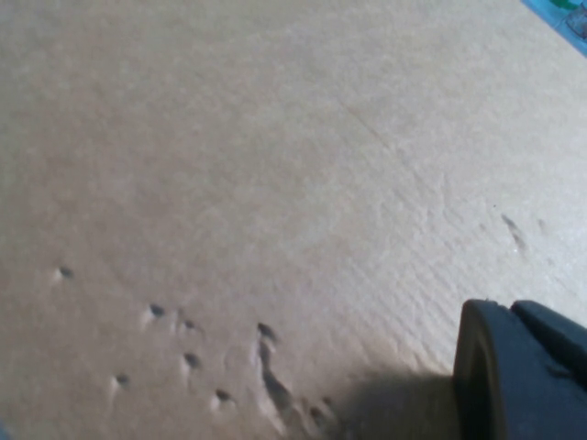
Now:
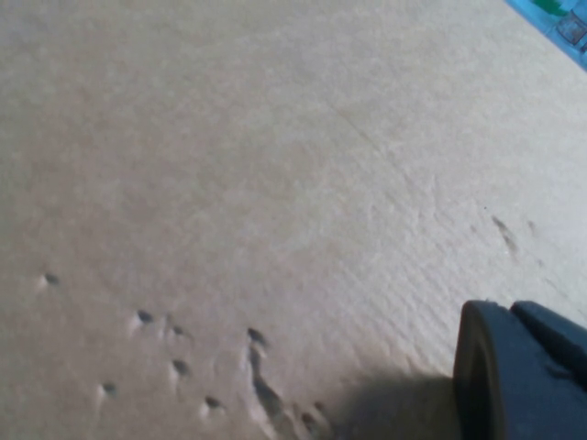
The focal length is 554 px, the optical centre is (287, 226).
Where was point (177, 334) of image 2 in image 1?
[188, 327]
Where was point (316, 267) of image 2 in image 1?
[326, 263]
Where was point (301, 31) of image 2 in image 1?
[312, 28]
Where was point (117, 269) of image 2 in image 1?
[130, 263]
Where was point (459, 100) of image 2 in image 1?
[469, 97]
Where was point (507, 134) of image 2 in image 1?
[518, 132]
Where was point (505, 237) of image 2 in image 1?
[515, 236]
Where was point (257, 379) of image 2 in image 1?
[266, 373]
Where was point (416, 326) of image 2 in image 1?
[424, 323]
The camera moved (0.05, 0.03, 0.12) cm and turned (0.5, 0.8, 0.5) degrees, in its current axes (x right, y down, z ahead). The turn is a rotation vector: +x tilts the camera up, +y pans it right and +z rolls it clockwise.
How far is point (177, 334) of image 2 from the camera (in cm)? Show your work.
Same point in image 1: (188, 327)
Lens distortion: small
With the camera's turn undone = (188, 327) rotated by (-0.5, -0.8, -0.5) degrees = (181, 333)
Disparity in x = 181 − 177 = 4 px, too small to triangulate
Estimated depth ≈ 10.7 cm
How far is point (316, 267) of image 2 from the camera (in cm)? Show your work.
Same point in image 1: (326, 263)
Lens distortion: small
With the camera's turn undone = (326, 263) rotated by (-0.5, -0.8, -0.5) degrees = (319, 268)
Disparity in x = 319 − 316 = 3 px, too small to triangulate
Estimated depth ≈ 13.1 cm
